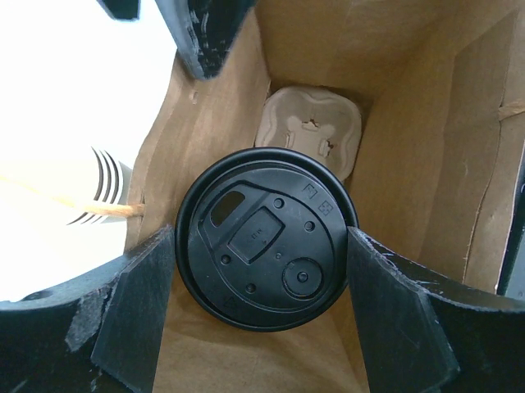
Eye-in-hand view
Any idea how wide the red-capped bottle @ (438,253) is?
I can't find the red-capped bottle in this picture.
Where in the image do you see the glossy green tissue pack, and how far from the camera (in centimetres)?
This photo doesn't show any glossy green tissue pack.
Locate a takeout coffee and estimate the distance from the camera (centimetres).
(262,237), 14.3 cm
